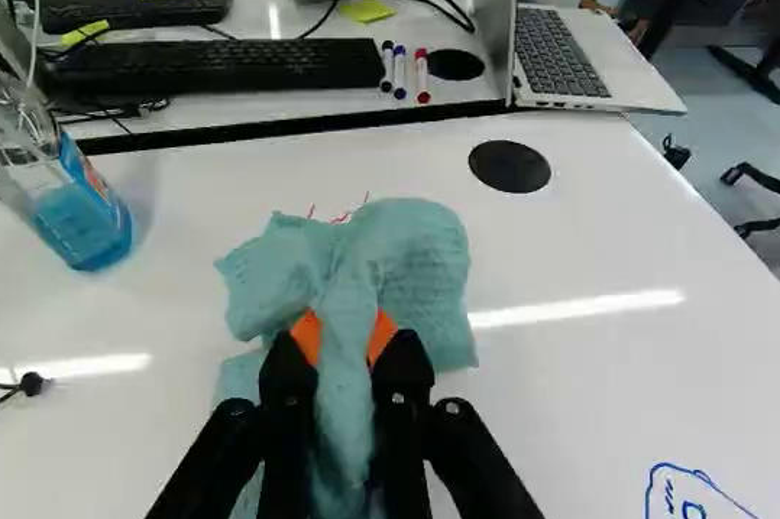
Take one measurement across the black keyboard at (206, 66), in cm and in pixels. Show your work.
Physical span ≈ 43.1 cm
Endpoints: (52, 72), (381, 61)
Span in pixels = √((381 - 52)² + (72 - 61)²) = 329 px
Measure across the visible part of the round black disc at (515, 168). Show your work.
Physical span ≈ 9.0 cm
Endpoints: (471, 154), (549, 180)
Span in pixels = √((549 - 471)² + (180 - 154)²) = 82 px
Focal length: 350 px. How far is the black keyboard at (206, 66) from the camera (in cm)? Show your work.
Depth = focal length · physical span / span in pixels = 350 · 43.1 / 329 = 45.9 cm
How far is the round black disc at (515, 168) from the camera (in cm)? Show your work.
Depth = focal length · physical span / span in pixels = 350 · 9.0 / 82 = 38.4 cm
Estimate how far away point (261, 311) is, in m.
0.172
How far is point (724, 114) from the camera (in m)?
1.799
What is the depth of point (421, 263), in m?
0.166
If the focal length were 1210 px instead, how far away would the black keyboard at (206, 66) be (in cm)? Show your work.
Depth = focal length · physical span / span in pixels = 1210 · 43.1 / 329 = 158.5 cm
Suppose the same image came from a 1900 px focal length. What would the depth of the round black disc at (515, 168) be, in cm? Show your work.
Depth = focal length · physical span / span in pixels = 1900 · 9.0 / 82 = 208.5 cm
